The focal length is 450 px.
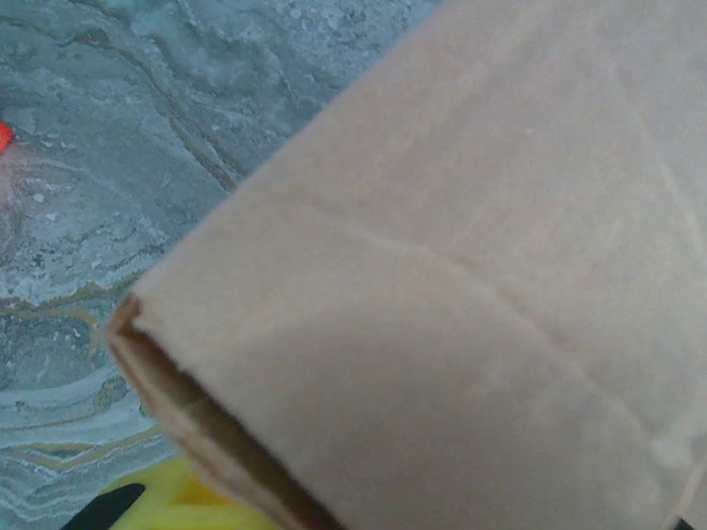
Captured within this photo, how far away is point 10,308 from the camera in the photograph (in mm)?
124

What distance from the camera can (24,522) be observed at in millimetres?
113

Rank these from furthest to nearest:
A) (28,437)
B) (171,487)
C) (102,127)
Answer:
(102,127), (28,437), (171,487)

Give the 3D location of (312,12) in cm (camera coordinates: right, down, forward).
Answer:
(-1.4, -8.8, 15.8)

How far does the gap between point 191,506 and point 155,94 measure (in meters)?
0.127

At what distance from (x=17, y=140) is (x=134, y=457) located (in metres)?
0.098

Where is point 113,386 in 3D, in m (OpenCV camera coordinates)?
(-0.065, 0.033, 0.123)

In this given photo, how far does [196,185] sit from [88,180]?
3.1cm

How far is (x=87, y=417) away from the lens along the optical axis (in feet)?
0.395

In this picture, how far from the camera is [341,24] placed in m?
0.158

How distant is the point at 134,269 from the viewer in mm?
130

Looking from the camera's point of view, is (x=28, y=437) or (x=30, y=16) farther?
(x=30, y=16)

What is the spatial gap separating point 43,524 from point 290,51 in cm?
15.3

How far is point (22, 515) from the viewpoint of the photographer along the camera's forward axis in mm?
114

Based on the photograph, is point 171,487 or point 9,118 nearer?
point 171,487

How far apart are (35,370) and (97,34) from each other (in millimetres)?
105

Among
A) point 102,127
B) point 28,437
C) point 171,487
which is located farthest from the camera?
point 102,127

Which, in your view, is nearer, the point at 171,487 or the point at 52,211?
the point at 171,487

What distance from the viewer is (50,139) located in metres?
0.136

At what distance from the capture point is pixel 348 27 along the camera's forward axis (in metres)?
0.158

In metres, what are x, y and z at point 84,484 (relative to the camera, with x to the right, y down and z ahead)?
(-0.069, 0.056, 0.117)

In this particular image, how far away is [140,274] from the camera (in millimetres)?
130

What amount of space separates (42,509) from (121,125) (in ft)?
0.354
